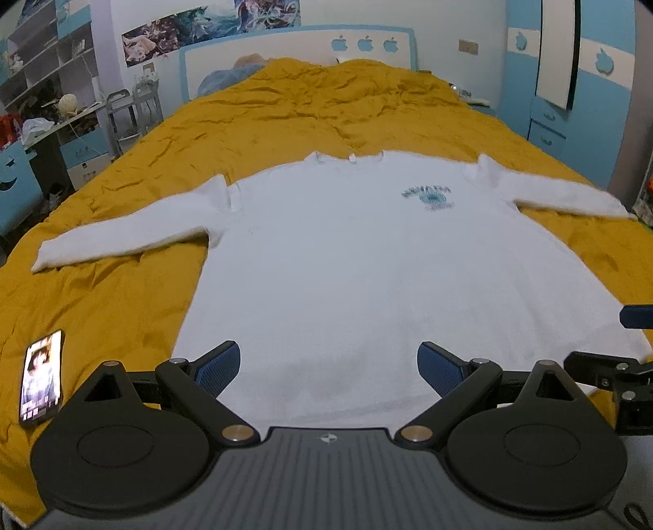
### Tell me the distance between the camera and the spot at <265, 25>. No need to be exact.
145 cm

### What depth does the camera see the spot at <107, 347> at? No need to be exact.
27 cm

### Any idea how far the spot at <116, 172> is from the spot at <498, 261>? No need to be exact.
96 cm

